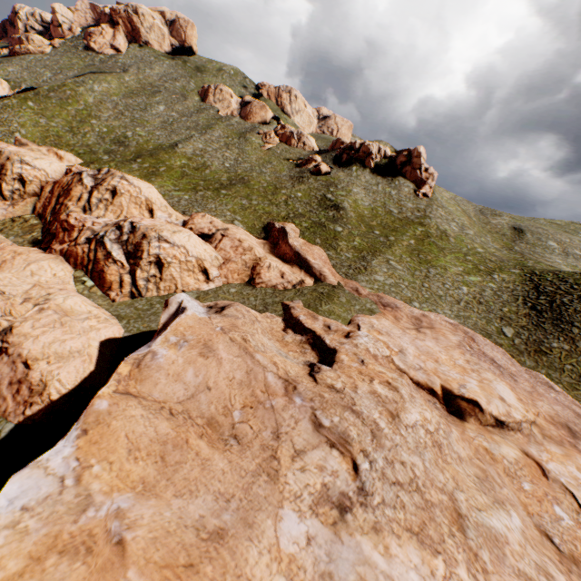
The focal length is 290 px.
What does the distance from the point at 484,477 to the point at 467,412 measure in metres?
4.82

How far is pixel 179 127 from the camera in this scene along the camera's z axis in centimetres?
7450

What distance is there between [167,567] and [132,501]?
113 inches

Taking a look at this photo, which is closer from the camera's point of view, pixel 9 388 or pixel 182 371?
pixel 182 371

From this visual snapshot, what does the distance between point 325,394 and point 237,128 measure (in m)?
82.1

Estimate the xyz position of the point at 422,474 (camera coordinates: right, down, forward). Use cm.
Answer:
(663, 923, 1458)

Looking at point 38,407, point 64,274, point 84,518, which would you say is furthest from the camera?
point 64,274

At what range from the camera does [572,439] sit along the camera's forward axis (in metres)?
20.8

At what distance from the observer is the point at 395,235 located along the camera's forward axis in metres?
48.6

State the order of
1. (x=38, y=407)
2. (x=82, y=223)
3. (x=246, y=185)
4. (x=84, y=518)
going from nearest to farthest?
(x=84, y=518) < (x=38, y=407) < (x=82, y=223) < (x=246, y=185)

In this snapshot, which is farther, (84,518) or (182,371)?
(182,371)

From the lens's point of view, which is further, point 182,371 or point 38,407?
point 38,407

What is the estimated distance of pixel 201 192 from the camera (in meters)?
53.6

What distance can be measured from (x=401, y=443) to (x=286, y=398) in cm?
649

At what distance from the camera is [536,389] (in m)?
24.5

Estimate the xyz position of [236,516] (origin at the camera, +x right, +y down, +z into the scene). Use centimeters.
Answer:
(-206, 864, 1109)

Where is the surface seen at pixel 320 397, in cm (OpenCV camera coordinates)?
(174, 609, 1658)

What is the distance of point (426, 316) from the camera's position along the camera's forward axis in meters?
31.9

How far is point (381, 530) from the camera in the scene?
11742 millimetres

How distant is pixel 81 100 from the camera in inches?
2766

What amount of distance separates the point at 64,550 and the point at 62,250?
31756 mm

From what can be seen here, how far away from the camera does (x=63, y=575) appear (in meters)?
8.56

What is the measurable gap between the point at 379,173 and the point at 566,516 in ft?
207
